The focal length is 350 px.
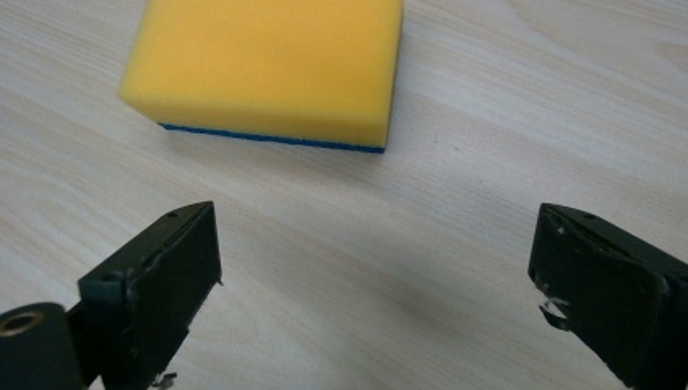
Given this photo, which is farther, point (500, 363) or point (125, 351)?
point (500, 363)

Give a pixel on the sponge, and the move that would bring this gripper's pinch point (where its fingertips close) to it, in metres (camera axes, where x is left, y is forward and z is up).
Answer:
(273, 65), offset (0.036, 0.024, 0.056)

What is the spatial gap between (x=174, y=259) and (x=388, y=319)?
0.323ft

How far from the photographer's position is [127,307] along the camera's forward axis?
0.194 ft

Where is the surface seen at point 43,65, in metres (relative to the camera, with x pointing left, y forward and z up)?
(0.164, 0.191, 0.070)

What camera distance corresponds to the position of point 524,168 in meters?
0.154

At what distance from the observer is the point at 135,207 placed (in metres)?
0.167

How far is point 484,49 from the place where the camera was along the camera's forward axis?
6.63 inches

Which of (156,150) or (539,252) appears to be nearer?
(539,252)

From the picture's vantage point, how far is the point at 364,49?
0.440 feet

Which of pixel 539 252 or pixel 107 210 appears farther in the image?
pixel 107 210

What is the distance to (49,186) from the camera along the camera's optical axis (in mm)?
174

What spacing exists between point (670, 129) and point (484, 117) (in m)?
0.078

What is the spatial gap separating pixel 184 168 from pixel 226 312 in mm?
71

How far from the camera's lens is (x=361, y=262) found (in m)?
0.151

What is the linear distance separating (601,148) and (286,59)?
13.9cm

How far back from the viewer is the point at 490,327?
0.461ft

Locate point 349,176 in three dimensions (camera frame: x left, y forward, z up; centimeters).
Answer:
(-0.3, 16.0, 0.8)
